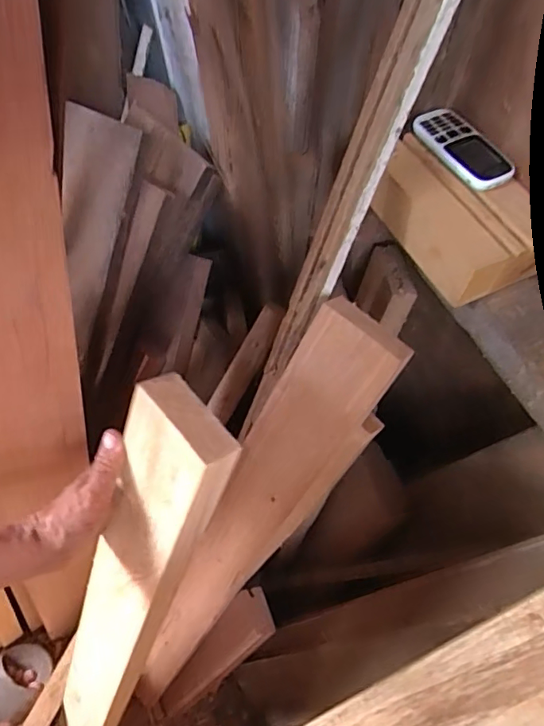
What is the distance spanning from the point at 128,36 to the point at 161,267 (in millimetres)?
489

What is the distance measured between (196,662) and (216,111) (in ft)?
2.74

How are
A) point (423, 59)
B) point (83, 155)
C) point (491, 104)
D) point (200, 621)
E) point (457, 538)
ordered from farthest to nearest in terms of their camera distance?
point (83, 155) → point (200, 621) → point (457, 538) → point (491, 104) → point (423, 59)

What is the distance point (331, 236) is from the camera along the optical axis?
464 millimetres

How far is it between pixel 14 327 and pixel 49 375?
0.06 metres

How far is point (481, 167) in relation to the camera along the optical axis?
48.0cm

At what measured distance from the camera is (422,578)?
620 mm

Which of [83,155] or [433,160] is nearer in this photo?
[433,160]

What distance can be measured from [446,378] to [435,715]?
15.07 inches

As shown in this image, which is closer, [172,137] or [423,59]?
[423,59]

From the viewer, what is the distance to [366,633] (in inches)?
26.95

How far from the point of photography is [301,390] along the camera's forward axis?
51.4 cm

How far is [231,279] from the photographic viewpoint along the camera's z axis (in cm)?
101.0

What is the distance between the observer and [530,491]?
20.68 inches

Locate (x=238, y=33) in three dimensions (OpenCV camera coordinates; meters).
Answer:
(-0.040, -0.387, 0.610)

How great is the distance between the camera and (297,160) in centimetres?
63.5

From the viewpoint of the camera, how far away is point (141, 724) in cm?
89.1

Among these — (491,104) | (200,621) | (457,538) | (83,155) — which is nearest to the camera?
(491,104)

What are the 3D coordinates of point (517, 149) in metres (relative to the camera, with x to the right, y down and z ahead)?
(0.227, -0.197, 0.479)

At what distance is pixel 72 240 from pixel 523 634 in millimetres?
826

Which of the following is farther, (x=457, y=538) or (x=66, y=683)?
(x=66, y=683)

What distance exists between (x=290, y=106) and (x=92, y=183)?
0.40 meters

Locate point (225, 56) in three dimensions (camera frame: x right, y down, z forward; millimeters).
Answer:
(-59, -386, 653)
